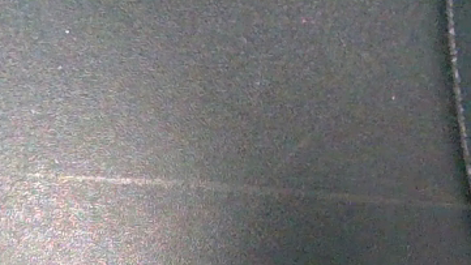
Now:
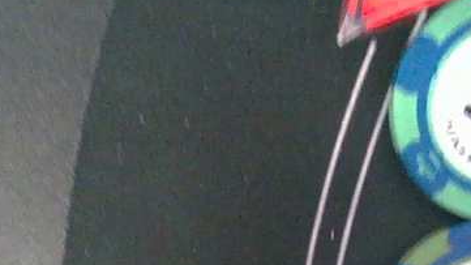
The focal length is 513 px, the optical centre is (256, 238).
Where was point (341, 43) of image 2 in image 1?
out of view
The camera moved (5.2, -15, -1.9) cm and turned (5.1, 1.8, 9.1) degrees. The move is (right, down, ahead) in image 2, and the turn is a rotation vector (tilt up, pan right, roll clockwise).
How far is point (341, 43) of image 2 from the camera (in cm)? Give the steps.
Match in image 1: out of view, so can't triangulate
Depth ≈ 8.8 cm
